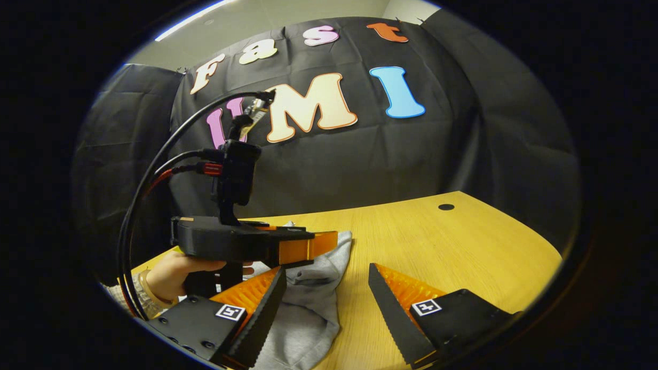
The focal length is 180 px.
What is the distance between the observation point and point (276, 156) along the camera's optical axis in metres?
0.700

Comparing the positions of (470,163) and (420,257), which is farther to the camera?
(470,163)

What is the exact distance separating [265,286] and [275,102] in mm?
772

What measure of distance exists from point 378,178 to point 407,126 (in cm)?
26.7

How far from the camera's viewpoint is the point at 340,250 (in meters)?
0.350

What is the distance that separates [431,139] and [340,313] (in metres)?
0.700

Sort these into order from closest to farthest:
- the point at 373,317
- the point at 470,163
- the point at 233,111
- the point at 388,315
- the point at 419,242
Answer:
the point at 388,315, the point at 373,317, the point at 419,242, the point at 470,163, the point at 233,111

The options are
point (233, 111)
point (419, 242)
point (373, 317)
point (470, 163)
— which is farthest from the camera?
point (233, 111)

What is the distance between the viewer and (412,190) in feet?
2.078

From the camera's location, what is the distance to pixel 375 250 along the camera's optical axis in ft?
1.125

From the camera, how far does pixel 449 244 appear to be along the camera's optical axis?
28.0 cm

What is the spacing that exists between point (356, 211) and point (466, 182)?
1.723ft

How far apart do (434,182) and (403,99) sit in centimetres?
40.9

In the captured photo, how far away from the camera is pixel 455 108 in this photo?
523mm

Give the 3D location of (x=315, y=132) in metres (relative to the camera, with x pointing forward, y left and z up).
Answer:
(0.656, 0.055, 0.239)

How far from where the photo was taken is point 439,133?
0.565 m

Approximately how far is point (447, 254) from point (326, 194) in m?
0.526

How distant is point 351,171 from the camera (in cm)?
66.3

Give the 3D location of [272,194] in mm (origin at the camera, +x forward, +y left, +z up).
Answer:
(744, 253, -45)

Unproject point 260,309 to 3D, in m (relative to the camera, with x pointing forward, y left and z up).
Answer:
(0.067, 0.039, -0.080)

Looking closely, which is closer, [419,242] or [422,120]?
[419,242]

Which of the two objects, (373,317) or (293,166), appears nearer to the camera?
(373,317)

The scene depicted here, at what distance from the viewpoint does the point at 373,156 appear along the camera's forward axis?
63.6 cm
